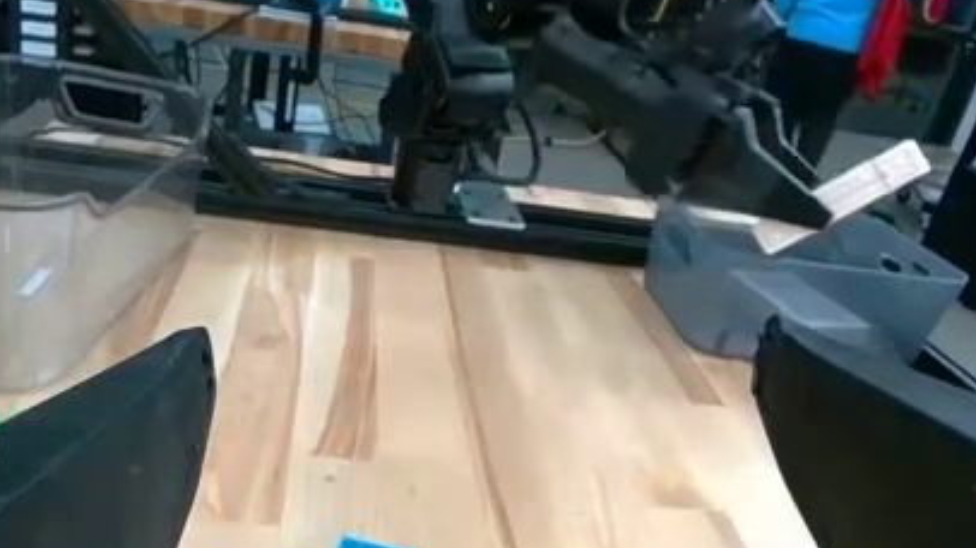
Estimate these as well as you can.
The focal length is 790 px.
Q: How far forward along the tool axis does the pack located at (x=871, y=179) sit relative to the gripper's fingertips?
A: 34.1 centimetres
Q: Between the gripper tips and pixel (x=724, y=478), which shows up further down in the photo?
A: pixel (x=724, y=478)
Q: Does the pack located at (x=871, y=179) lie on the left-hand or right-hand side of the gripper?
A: right
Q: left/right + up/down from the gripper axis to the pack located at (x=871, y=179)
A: right: 24.7 centimetres, down: 7.2 centimetres
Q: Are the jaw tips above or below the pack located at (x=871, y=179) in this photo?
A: below
